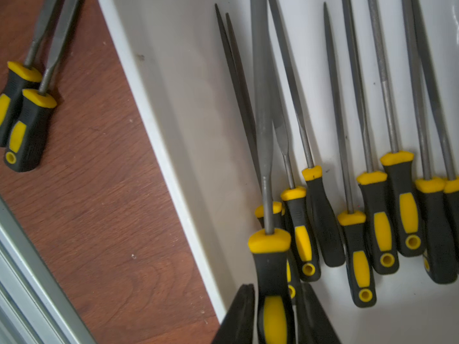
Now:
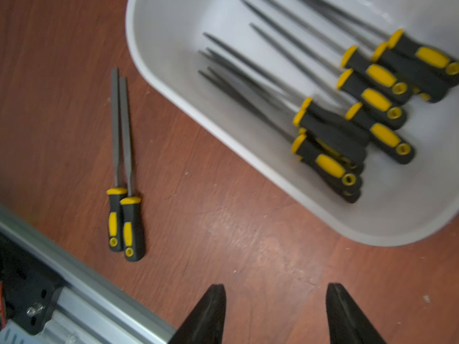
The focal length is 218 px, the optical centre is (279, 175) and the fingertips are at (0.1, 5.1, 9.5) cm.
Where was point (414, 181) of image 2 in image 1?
[356, 325]
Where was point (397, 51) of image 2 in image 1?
[446, 201]
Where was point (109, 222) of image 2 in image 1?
out of view
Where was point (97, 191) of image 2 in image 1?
out of view
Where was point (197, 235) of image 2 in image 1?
[111, 194]
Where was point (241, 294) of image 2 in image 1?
[128, 277]
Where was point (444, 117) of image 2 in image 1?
[430, 298]
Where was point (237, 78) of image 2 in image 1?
[261, 67]
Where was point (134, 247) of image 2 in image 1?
[20, 157]
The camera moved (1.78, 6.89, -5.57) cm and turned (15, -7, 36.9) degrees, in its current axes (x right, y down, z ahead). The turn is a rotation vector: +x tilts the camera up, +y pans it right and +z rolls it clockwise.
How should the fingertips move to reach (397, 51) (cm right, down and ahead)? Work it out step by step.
Match in image 1: (446, 201)
Lens distortion: small
Without the rotation = (446, 201) rotated by (-15, 7, -36.9) degrees = (489, 134)
Shift in x = 489 - 397 = 92 px
Pixels from centre = 489 - 279 = 210 px
Depth = (focal length * move right - pixels from centre * move ahead) / shift = (218 * 1.78 - 210 * (-5.57)) / 92 = (388.04 - (-1169.7)) / 92 = 1557.74 / 92 = 16.9 cm
Right of the camera: about 9.2 cm
Down from the camera: about -9.0 cm
From the fingertips = (right, down, depth) - fingertips = (9.2, -9.0, 16.9) - (0.1, 5.1, 9.5) = (9.1, -14.1, 7.4) cm
Between the fingers? no
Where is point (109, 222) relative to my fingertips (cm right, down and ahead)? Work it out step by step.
Match in image 1: out of view, so can't triangulate
Estimated depth: about 21.8 cm
Right of the camera: about -17.0 cm
Down from the camera: about 4.4 cm
From the fingertips = (right, down, depth) - fingertips = (-17.0, 4.4, 21.8) - (0.1, 5.1, 9.5) = (-17.1, -0.7, 12.3) cm
Between the fingers? no
